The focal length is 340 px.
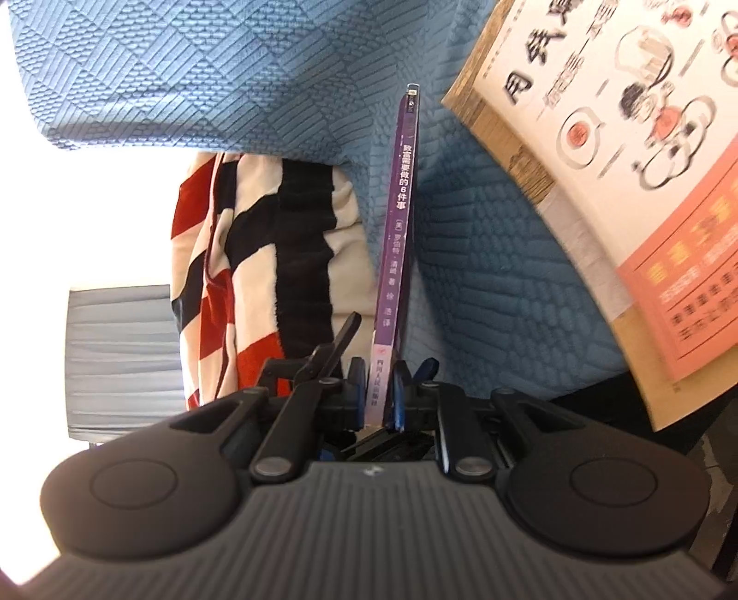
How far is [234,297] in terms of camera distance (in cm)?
45.3

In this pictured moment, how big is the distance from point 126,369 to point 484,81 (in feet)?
11.130

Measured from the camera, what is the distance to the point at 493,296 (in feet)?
0.762

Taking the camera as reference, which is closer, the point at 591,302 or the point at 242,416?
the point at 242,416

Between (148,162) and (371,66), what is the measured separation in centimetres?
192.0

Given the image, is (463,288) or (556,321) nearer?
(556,321)

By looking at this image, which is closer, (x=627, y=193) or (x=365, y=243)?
(x=627, y=193)

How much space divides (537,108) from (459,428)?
6.76 inches

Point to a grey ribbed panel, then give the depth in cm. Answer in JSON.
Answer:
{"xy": [120, 360], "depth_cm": 246.5}

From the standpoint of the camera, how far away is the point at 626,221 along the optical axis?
118 mm

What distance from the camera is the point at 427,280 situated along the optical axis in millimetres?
311

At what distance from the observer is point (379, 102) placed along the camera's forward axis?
1.216ft

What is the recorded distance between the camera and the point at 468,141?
0.239 meters

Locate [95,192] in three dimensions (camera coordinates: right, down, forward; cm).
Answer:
(-190.8, -61.6, 170.8)

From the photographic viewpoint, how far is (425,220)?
1.014 ft

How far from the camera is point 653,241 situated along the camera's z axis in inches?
4.15

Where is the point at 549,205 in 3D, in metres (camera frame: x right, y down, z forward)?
(0.100, -0.044, 0.173)

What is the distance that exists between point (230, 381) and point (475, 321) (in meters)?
0.335
